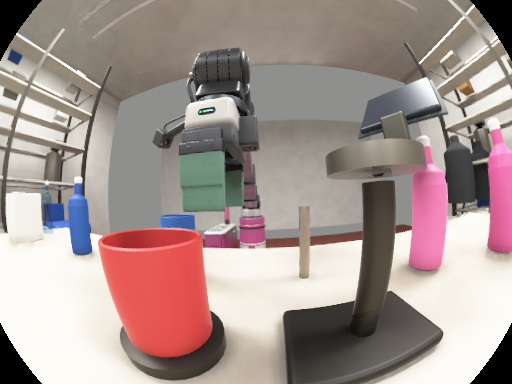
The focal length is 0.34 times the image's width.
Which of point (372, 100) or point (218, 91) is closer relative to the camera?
point (218, 91)

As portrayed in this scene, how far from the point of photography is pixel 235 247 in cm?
159.1

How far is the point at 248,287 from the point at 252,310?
72 millimetres

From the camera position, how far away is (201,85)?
0.621 ft

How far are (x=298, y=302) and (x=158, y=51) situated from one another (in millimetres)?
3442

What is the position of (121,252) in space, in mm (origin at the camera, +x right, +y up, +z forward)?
(-87, -39, 84)

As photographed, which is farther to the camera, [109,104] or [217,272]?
[109,104]

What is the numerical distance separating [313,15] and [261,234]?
2911mm

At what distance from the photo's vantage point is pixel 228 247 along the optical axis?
1.33 metres

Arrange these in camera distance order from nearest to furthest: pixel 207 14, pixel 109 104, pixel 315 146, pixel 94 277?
pixel 94 277, pixel 207 14, pixel 109 104, pixel 315 146

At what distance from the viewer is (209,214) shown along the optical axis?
538.5cm

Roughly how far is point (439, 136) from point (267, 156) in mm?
4673

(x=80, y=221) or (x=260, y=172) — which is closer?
(x=80, y=221)

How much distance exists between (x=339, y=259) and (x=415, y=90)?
0.39 meters

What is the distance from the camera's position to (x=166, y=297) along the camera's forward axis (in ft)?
0.31

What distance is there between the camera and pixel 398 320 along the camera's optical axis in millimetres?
100

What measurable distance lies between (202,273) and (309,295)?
0.19m

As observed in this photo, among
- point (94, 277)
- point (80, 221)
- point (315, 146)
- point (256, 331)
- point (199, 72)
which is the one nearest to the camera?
point (256, 331)

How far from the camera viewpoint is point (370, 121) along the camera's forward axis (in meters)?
0.23

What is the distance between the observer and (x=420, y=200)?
215mm

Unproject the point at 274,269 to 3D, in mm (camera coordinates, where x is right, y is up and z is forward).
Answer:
(41, -170, 354)

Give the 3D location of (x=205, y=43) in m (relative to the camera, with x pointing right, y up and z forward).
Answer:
(-0.805, 2.366, 1.962)

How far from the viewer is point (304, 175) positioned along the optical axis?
5185 millimetres
